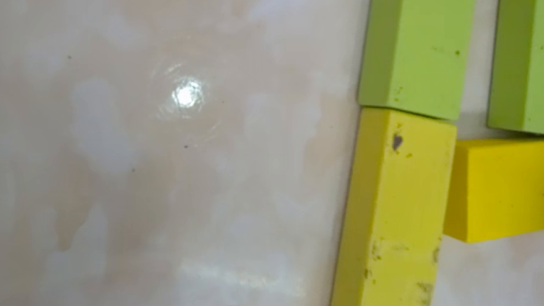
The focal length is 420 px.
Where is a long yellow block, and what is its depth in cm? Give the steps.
Position in the image: (385, 275)
Opposite edges: (337, 263), (436, 278)
Apparent span = √((436 - 337)² + (278 - 263)²) = 100 px
Physical span ≈ 3.2 cm
Distance from the camera = focal length × physical span / apparent span = 420 × 3.2 / 100 = 13.4 cm
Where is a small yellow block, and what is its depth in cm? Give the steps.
Position in the image: (517, 187)
Opposite edges: (515, 139), (515, 235)
Apparent span = 235 - 139 = 96 px
Physical span ≈ 3.1 cm
Distance from the camera = focal length × physical span / apparent span = 420 × 3.1 / 96 = 13.6 cm
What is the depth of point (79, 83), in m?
0.11
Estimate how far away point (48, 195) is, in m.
0.11
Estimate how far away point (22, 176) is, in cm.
10.5
